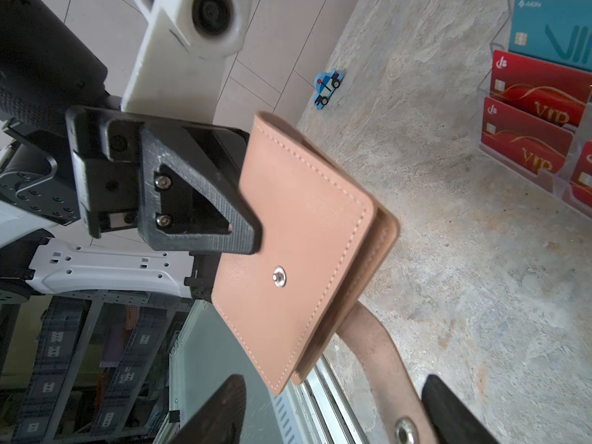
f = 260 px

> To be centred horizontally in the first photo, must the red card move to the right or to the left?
Left
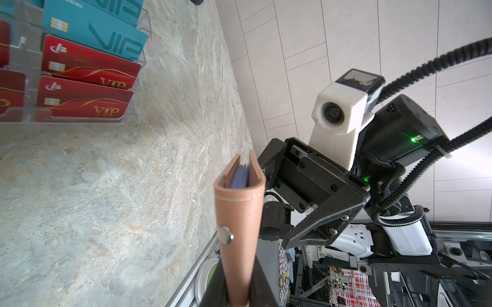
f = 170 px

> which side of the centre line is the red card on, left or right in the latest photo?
Left
